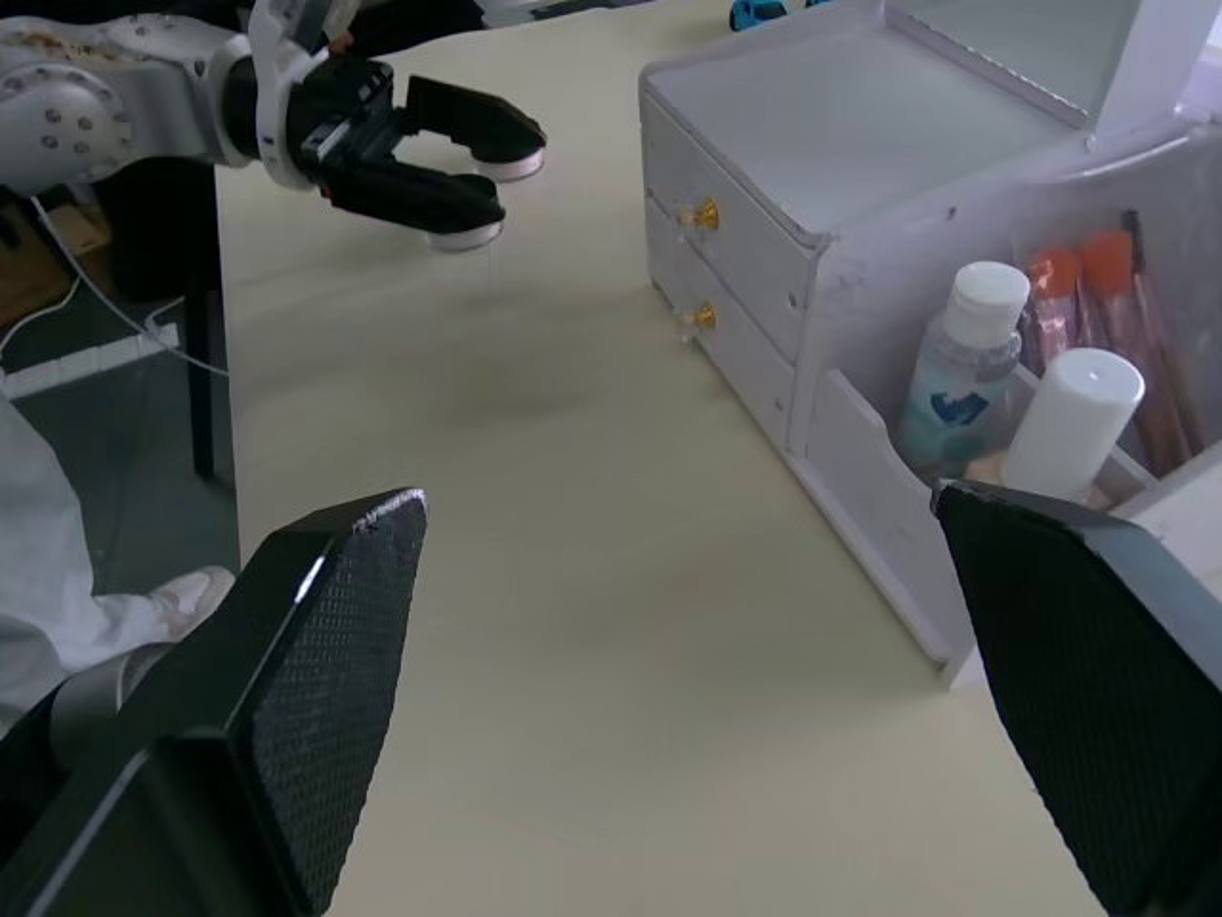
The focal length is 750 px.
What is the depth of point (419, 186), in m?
0.339
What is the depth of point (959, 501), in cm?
9.7
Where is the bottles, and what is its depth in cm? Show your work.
Pixel: (965, 373)
Edge pixels: (919, 356), (1014, 384)
Span in pixels = sqrt((1014 - 919)**2 + (384 - 356)**2) = 99 px
Real span ~ 3.3 cm
Depth = focal length * real span / span in pixels = 750 * 3.3 / 99 = 25.0 cm
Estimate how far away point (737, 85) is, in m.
0.364
